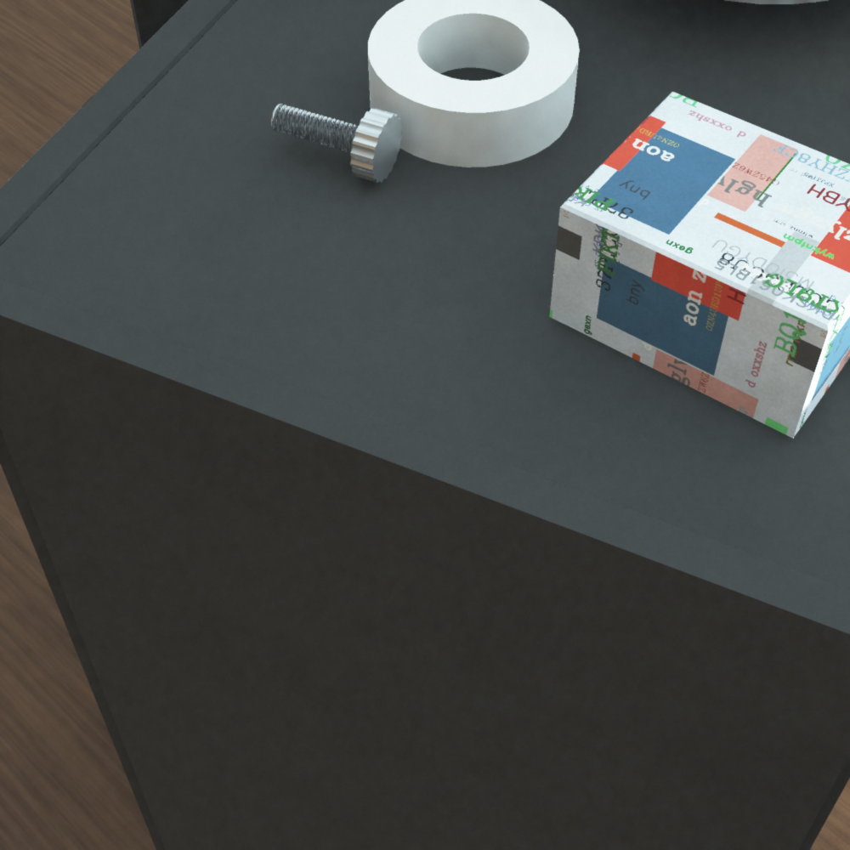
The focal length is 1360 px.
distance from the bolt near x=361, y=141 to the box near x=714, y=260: 0.110 m
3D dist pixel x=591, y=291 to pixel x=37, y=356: 0.144 m
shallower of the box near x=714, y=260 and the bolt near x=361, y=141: The box
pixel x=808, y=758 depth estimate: 0.330 m
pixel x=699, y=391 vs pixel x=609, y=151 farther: Pixel x=609, y=151
